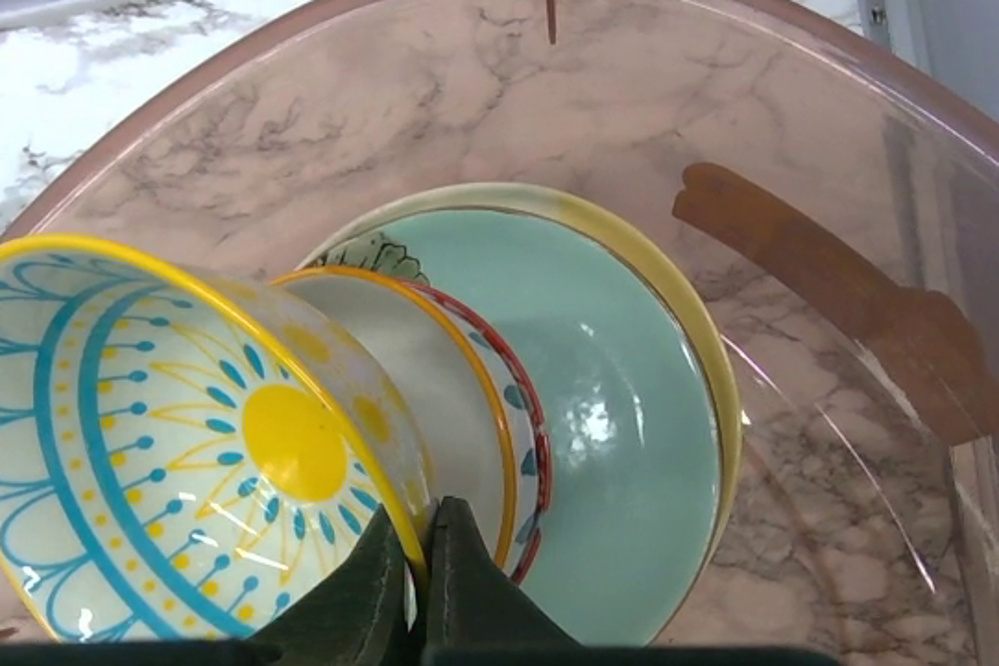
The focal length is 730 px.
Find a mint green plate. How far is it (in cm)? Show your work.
Location: (610, 362)
Edges: (480, 210), (675, 607)
Apparent size = √((675 − 480)² + (607 − 210)²) = 442 px
Real size ≈ 16.9 cm
Distance from the camera = focal length × real size ÷ apparent size = 730 × 16.9 ÷ 442 = 27.9 cm
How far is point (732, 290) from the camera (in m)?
0.345
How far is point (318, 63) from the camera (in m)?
0.397
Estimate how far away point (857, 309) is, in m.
0.269
